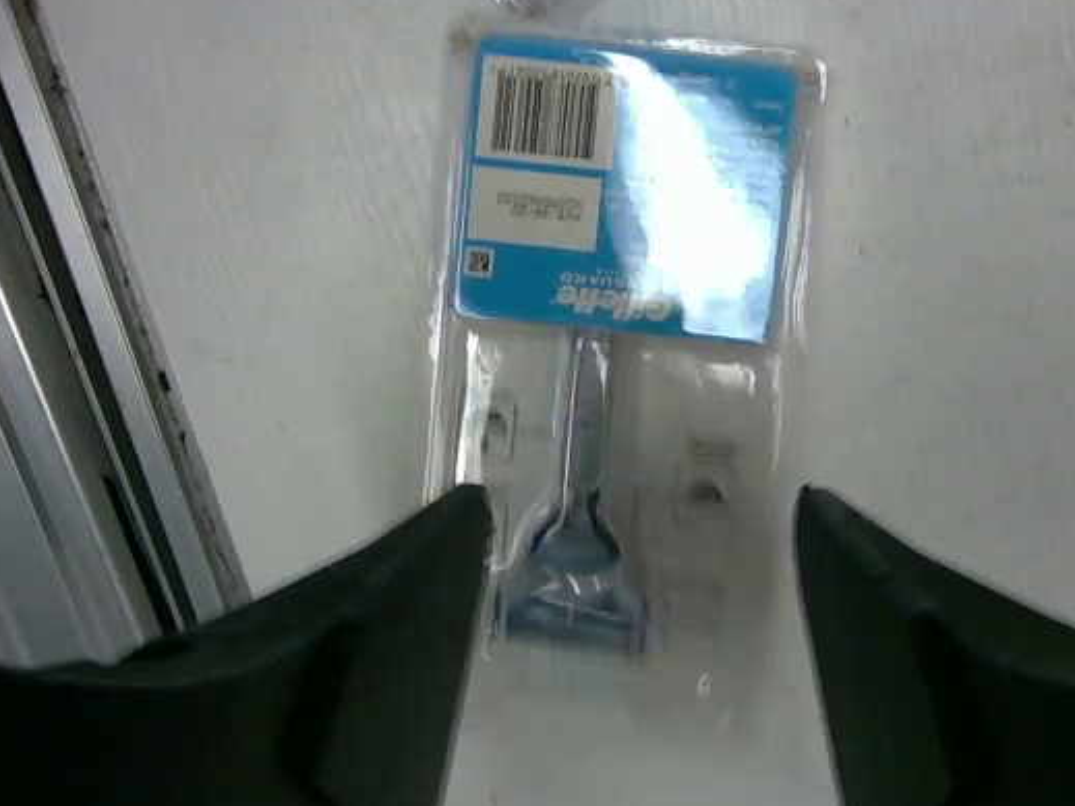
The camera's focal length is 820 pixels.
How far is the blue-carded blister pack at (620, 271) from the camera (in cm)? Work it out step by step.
Actual size ≈ 16.7 cm
Edge pixels: (588, 652), (640, 40)
Apparent size = √((640 - 588)² + (652 - 40)²) = 614 px
Distance from the camera = focal length × actual size / apparent size = 820 × 16.7 / 614 = 22.3 cm
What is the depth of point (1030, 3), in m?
0.215
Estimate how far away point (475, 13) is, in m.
0.219
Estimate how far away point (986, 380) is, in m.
0.238
